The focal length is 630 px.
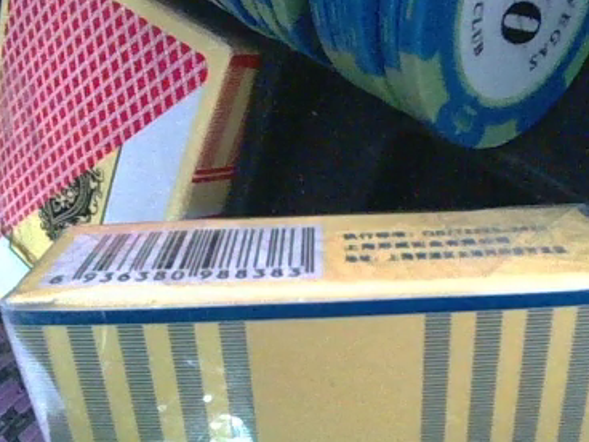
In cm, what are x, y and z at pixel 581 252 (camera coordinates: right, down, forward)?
(3.0, 0.3, 6.5)

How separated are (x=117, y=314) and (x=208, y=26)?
6.5cm

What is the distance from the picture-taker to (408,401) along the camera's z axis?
0.211ft

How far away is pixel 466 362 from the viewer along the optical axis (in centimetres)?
6.3

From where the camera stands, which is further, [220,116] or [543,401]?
[220,116]

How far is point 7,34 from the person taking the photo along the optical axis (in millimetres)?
144

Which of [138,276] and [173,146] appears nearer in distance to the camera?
[138,276]

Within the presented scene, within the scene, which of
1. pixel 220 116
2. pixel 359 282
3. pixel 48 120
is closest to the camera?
pixel 359 282

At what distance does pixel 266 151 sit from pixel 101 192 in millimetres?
38

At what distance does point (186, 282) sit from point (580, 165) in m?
0.058

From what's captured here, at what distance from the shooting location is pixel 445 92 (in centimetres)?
7.8

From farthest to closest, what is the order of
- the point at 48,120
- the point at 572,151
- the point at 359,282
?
the point at 48,120, the point at 572,151, the point at 359,282

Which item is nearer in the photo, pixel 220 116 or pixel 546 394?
pixel 546 394

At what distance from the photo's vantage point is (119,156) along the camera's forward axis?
12.8cm

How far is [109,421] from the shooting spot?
0.219 feet

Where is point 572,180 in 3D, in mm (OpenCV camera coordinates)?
(39, -6, 86)

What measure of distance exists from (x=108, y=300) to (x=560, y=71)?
69 mm

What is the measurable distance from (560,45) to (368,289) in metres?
0.050

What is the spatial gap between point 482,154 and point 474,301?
37 millimetres

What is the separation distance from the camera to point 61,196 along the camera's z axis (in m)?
0.141

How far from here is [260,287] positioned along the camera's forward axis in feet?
0.202

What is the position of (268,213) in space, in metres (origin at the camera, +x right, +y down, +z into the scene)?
(-0.005, -0.001, 0.127)

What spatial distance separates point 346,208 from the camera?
0.115 m
